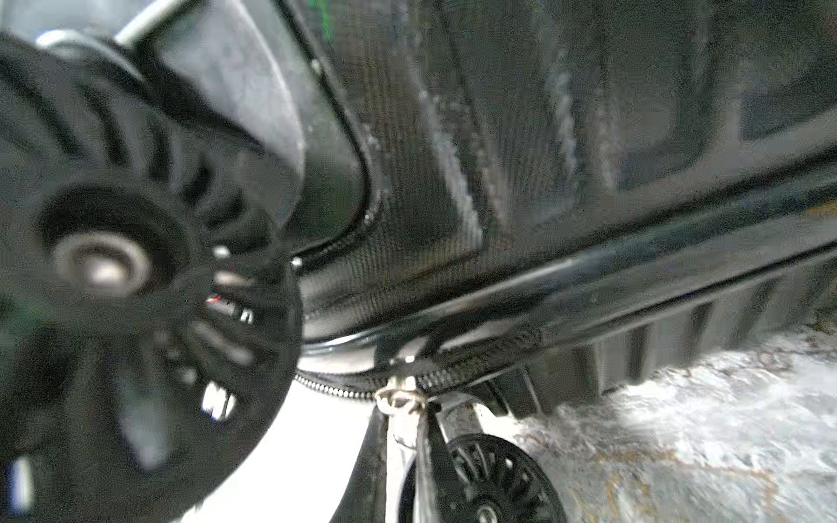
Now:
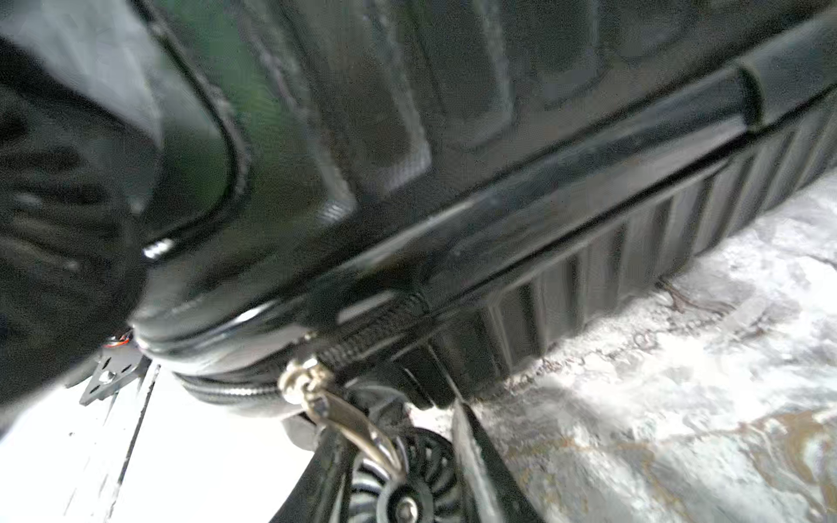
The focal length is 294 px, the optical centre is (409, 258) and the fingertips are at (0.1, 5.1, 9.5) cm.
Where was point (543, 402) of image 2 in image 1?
[637, 409]
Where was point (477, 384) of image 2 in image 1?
[562, 392]
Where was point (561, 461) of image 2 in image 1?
[657, 474]
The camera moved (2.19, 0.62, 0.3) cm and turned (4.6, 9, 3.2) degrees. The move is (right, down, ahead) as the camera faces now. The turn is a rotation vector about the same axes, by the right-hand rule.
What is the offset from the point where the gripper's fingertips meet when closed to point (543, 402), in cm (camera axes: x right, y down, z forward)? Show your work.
In image 1: (637, 409)
Lens distortion: small
With the camera's turn undone = (637, 409) rotated by (-4.6, -9, -3.2) degrees = (586, 411)
Disparity in x = 586 - 543 = 43 px
Pixels from centre = 586 - 409 = 177 px
Depth = (focal length * move right - pixels from centre * move ahead) / disparity = (294 * 2.19 - 177 * 0.3) / 43 = (643.86 - 53.1) / 43 = 590.76 / 43 = 13.7 cm
Right of the camera: about 6.3 cm
Down from the camera: about 6.3 cm
Offset = (right, down, depth) - fingertips = (6.3, 6.3, 13.7) - (0.1, 5.1, 9.5) = (6.2, 1.2, 4.2) cm
Between the fingers? no
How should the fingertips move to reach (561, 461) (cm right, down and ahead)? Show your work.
In image 1: (657, 474)
Lens distortion: small
With the camera's turn undone = (657, 474) rotated by (-4.6, -9, -3.2) degrees = (609, 472)
Disparity in x = 609 - 561 = 48 px
Pixels from centre = 609 - 409 = 200 px
Depth = (focal length * move right - pixels from centre * move ahead) / disparity = (294 * 2.19 - 200 * 0.3) / 48 = (643.86 - 60) / 48 = 583.86 / 48 = 12.2 cm
Right of the camera: about 6.3 cm
Down from the camera: about 7.9 cm
Offset = (right, down, depth) - fingertips = (6.3, 7.9, 12.2) - (0.1, 5.1, 9.5) = (6.2, 2.8, 2.7) cm
Between the fingers? no
